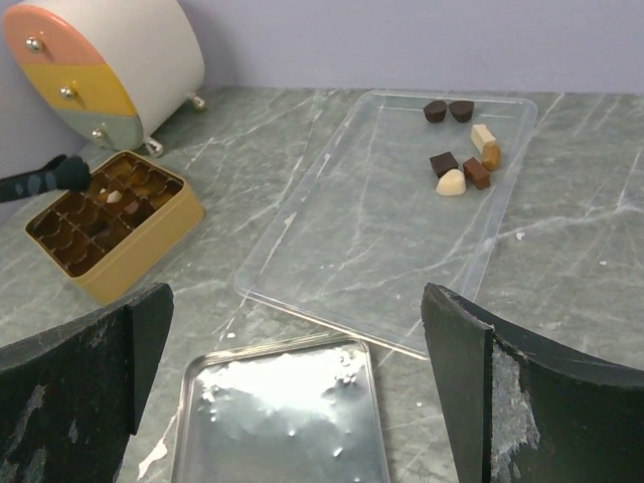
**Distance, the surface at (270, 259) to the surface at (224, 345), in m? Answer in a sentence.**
Measured point to point, the surface at (270, 259) and the surface at (224, 345) are 0.114 meters apart.

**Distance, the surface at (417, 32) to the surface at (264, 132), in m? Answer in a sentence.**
Measured point to point, the surface at (417, 32) and the surface at (264, 132) are 0.265 meters apart.

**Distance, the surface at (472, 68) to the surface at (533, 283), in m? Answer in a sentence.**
Measured point to point, the surface at (472, 68) and the surface at (533, 283) are 0.339 meters apart.

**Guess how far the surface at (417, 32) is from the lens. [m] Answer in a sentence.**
Relative to the camera, the surface at (417, 32) sits at a depth of 0.599 meters.

